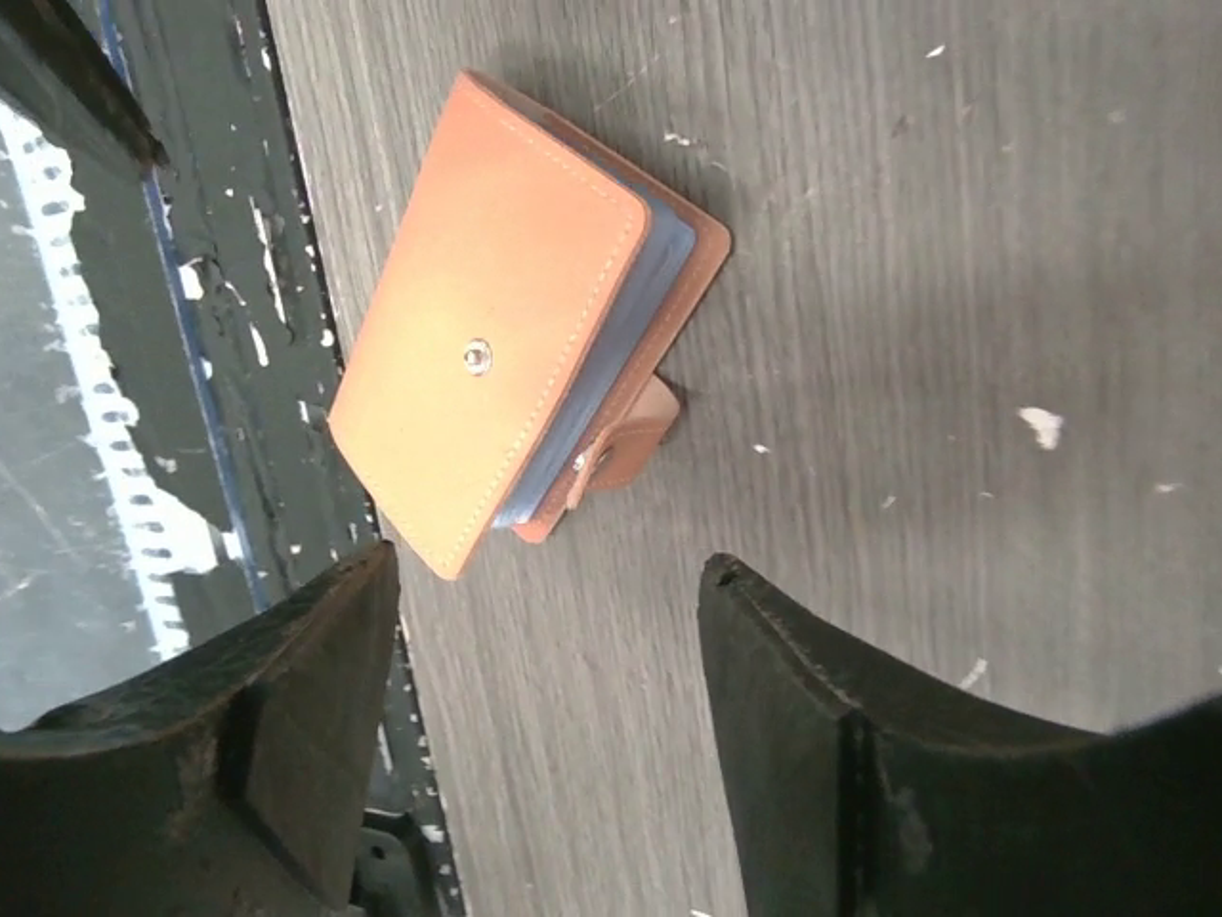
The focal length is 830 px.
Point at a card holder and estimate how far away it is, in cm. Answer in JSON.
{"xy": [506, 409], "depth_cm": 19.0}
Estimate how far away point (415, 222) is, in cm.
20.2
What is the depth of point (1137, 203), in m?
0.16
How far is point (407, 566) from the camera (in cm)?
27.3
